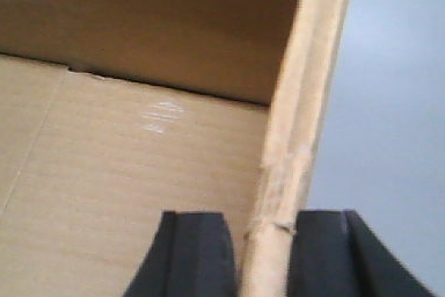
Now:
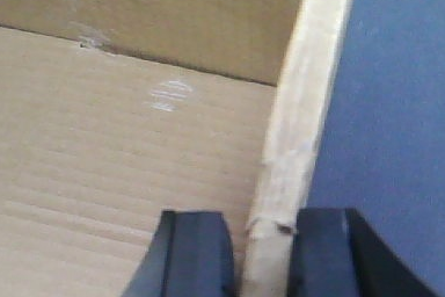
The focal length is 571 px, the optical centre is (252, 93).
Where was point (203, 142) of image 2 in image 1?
[192, 161]
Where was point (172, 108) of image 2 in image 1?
[163, 129]
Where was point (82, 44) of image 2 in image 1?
[71, 68]
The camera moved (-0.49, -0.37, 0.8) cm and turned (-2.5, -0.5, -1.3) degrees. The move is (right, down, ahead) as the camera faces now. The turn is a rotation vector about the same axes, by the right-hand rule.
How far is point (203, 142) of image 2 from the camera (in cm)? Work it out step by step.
Same point in image 1: (192, 161)
Lens distortion: small
Without the rotation = (192, 161) rotated by (2.5, 0.5, 1.3) degrees = (196, 134)
Disparity in y = 134 − 142 = -8 px, too small to triangulate
Estimated depth ≈ 32.6 cm
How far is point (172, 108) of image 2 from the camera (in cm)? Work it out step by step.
Same point in image 1: (163, 129)
Lens distortion: small
Without the rotation = (163, 129) rotated by (2.5, 0.5, 1.3) degrees = (168, 102)
Disparity in y = 102 − 108 = -6 px, too small to triangulate
Estimated depth ≈ 34.0 cm
